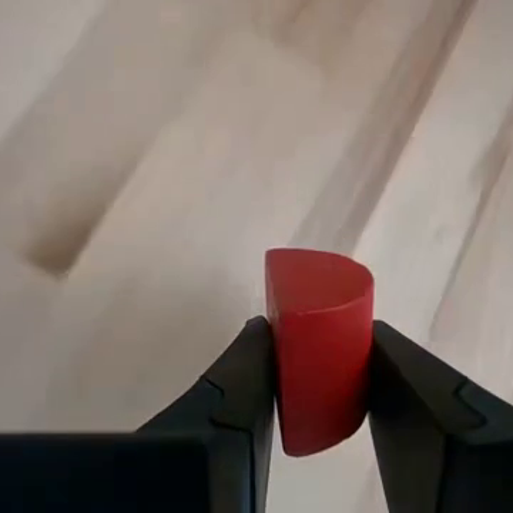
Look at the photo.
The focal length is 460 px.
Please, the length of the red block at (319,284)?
4 centimetres.

